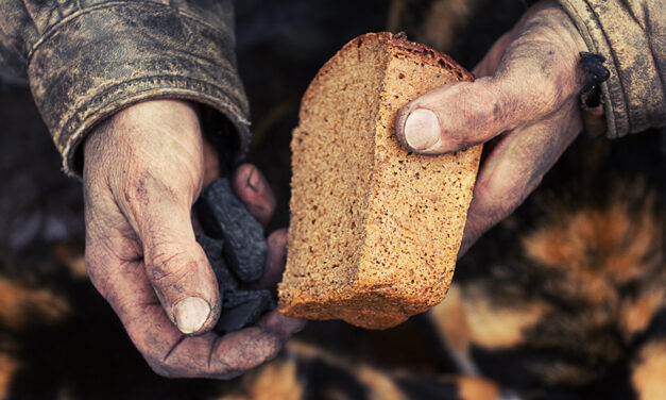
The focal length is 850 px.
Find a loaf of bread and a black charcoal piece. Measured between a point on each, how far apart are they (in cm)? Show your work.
Loaf of bread: pixel (372, 192), depth ≈ 34.5 cm
Black charcoal piece: pixel (234, 230), depth ≈ 39.0 cm
Gap in the image plane ≈ 6.4 cm
Depth gap = 39.0 - 34.5 = 4.5 cm
Total distance = √(gap in the image plane² + depth gap²) = √(6.4² + 4.5²) = 7.8 cm
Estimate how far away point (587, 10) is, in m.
0.355
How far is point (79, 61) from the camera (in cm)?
36.3
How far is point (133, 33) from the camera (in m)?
0.366
